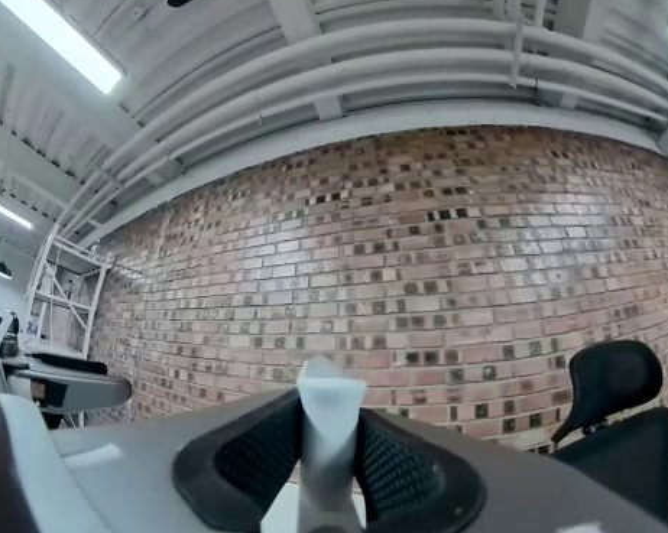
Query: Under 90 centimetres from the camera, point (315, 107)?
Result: No
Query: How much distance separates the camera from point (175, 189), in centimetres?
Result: 150.6 centimetres
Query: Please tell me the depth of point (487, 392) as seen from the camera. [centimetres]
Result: 51.8 centimetres
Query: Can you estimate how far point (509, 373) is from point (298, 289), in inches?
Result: 31.2 inches
